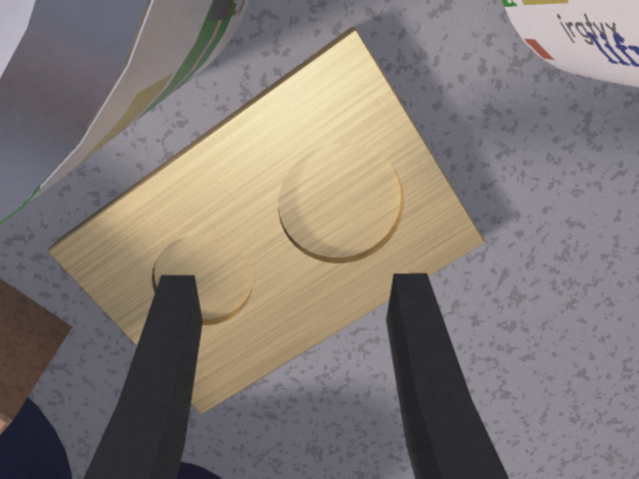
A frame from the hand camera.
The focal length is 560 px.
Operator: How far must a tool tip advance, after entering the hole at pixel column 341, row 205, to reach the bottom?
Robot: 0.4 cm
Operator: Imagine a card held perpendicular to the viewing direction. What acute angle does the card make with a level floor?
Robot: 22°
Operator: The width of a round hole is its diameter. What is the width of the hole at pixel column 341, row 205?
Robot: 3.4 cm
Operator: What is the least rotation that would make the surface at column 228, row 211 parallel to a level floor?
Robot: 0°
